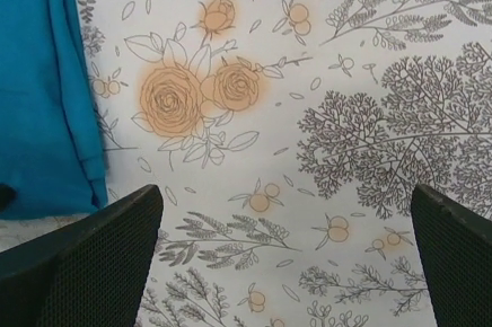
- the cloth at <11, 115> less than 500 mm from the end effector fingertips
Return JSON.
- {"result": true}
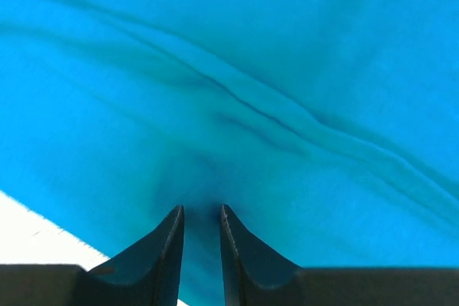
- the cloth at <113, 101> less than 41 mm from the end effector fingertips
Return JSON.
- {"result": false}
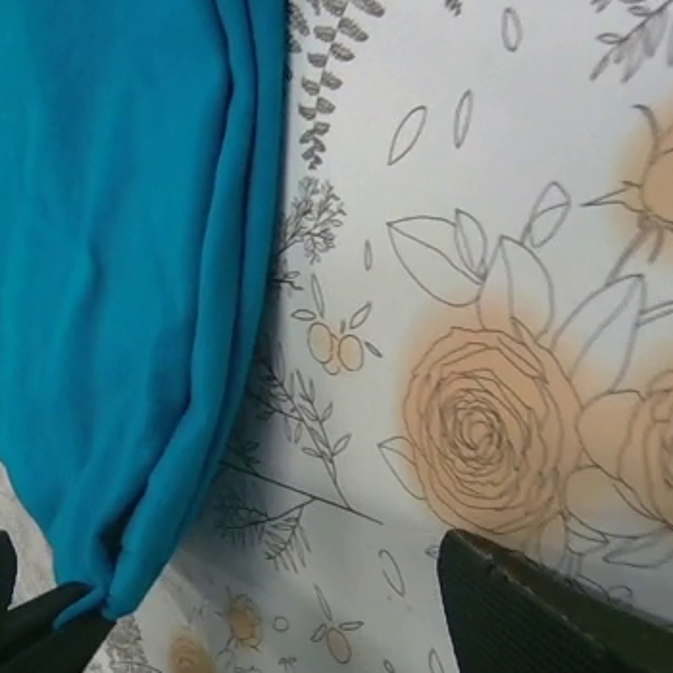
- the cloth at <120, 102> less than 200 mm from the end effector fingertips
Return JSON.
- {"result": true}
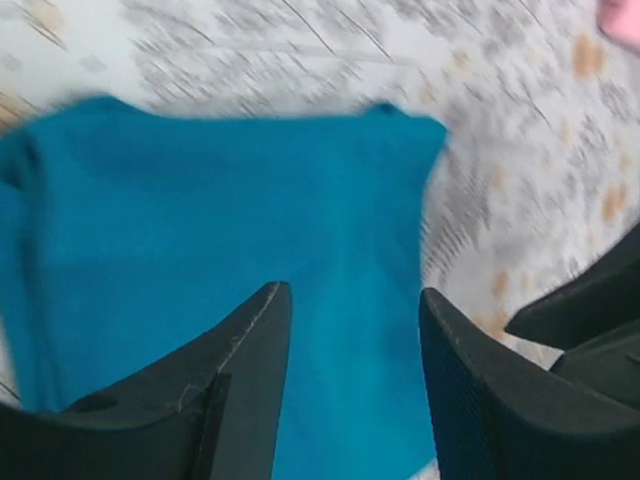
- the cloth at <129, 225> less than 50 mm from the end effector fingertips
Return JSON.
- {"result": false}
